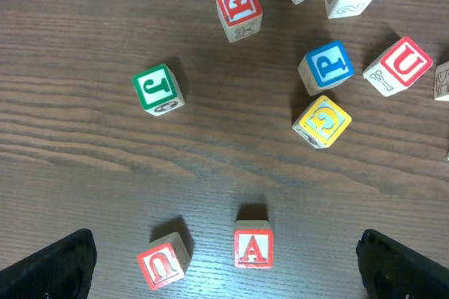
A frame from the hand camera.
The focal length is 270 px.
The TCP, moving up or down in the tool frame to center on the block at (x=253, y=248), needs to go 87 mm down.
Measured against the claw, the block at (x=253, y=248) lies right.
